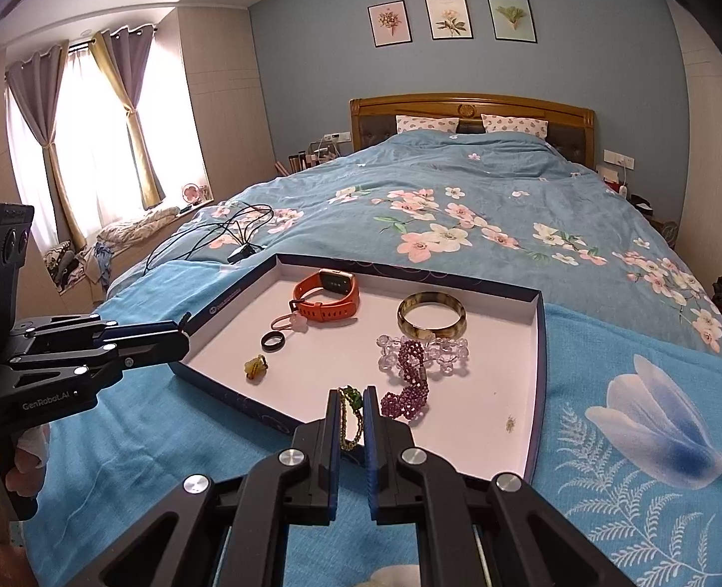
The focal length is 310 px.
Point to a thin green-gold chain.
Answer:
[350, 420]

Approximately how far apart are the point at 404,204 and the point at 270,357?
53.7 cm

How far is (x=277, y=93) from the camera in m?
2.367

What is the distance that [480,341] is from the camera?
0.800 ft

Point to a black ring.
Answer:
[273, 341]

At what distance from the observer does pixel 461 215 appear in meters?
0.717

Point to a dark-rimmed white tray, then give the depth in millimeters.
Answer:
(540, 377), 176 millimeters

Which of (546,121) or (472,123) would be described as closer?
(546,121)

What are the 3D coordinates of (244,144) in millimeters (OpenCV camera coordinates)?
(-1032, -1388, 2423)

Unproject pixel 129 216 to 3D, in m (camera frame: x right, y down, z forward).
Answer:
(-1.842, -0.675, 1.894)

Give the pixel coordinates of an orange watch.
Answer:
(330, 297)

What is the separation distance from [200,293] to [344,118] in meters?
2.423

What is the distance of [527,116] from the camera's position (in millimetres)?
1571

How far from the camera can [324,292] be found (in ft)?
1.091

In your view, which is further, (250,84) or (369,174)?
(250,84)

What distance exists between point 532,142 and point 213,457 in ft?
6.470

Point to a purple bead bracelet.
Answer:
(410,377)

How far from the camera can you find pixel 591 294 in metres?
0.410

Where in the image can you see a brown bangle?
(431,315)

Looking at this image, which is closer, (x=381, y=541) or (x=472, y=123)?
(x=381, y=541)

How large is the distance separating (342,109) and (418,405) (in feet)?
8.582

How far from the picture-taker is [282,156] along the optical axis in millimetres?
2755

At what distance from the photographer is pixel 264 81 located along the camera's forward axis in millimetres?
2333
